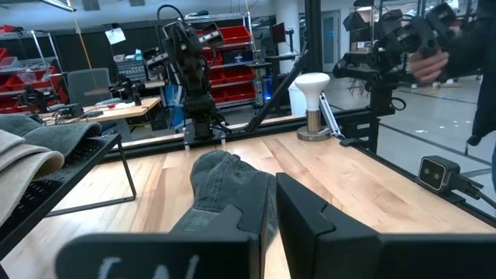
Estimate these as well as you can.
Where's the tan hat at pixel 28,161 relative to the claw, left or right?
I'd say left.
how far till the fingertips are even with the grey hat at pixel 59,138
The grey hat at pixel 59,138: 228 millimetres.
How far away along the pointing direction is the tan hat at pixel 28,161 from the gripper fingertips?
Close to 96 millimetres.
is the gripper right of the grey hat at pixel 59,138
yes
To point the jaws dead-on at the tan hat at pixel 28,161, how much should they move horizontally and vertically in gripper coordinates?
It's 199 millimetres left and 32 millimetres down.
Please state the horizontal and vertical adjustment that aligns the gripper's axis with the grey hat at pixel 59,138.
You'd move 276 millimetres left and 57 millimetres down.
